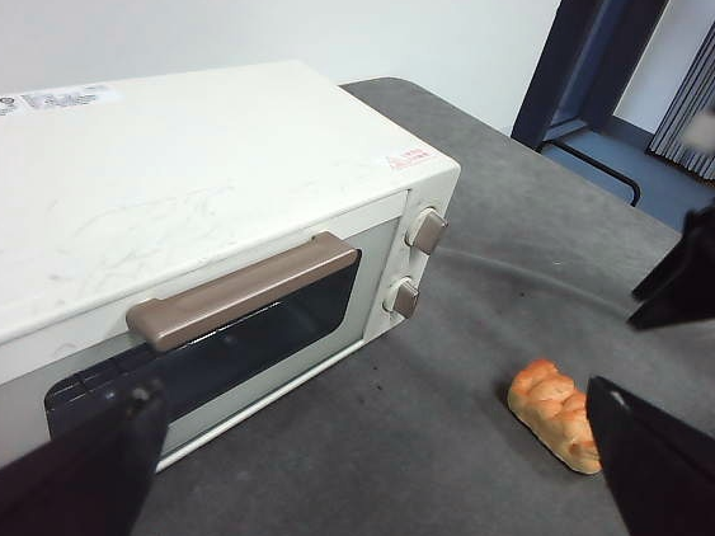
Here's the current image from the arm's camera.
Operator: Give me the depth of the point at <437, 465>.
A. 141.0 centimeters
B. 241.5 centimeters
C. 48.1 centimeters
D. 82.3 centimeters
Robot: C
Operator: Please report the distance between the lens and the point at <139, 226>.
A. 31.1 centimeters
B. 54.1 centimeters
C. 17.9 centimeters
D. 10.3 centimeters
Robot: A
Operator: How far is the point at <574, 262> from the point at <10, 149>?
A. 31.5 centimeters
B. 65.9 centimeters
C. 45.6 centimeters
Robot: B
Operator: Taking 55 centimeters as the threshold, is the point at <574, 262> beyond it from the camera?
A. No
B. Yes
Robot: B
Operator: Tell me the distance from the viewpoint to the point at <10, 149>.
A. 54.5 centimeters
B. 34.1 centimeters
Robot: B
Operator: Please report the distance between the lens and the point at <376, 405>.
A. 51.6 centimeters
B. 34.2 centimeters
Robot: A
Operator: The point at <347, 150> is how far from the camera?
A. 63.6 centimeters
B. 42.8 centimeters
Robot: B
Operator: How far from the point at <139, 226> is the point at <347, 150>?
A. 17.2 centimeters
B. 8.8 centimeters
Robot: A
